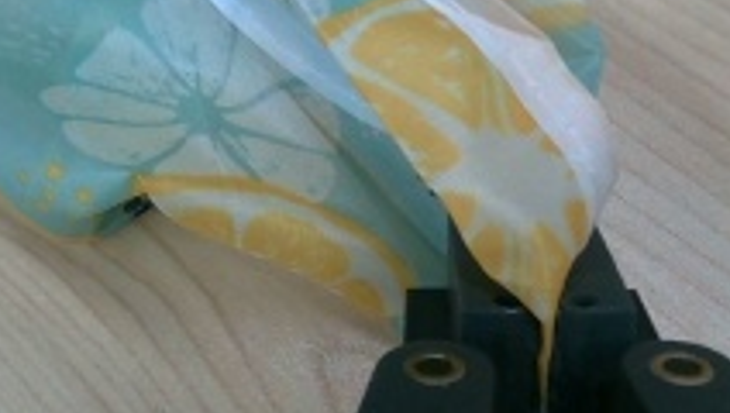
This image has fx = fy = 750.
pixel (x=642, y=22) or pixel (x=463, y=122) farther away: pixel (x=642, y=22)
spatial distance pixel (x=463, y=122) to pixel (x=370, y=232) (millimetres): 20
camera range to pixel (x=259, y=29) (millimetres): 97
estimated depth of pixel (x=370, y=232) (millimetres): 96
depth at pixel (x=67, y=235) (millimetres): 114
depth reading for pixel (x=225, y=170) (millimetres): 99
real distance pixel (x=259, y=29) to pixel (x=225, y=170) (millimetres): 19
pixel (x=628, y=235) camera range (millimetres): 118
